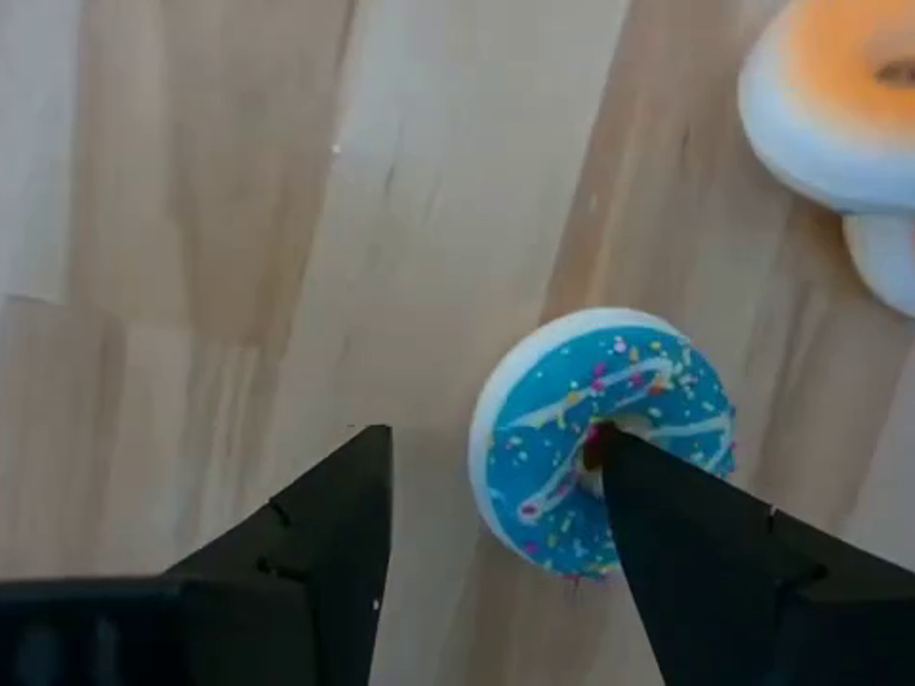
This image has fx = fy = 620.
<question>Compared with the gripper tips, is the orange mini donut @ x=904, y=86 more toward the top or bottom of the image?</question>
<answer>Top.</answer>
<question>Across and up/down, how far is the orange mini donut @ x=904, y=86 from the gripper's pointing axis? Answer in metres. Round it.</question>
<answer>Right by 0.06 m; up by 0.06 m.</answer>
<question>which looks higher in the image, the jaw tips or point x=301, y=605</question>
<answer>The jaw tips.</answer>
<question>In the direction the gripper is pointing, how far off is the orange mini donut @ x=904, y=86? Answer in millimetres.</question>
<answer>Roughly 11 mm.</answer>
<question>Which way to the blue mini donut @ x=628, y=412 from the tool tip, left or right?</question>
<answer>Right.</answer>
